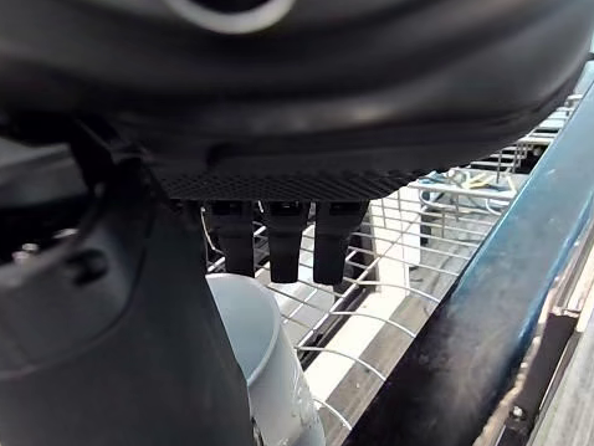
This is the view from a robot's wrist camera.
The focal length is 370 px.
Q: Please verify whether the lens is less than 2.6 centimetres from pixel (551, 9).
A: no
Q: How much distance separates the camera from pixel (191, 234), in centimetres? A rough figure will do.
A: approx. 7 centimetres
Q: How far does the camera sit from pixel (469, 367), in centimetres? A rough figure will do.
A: approx. 10 centimetres
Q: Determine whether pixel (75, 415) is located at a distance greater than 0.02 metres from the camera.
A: yes
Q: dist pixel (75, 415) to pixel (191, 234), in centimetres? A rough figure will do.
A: approx. 3 centimetres
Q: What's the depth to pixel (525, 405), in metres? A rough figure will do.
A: approx. 0.11 metres
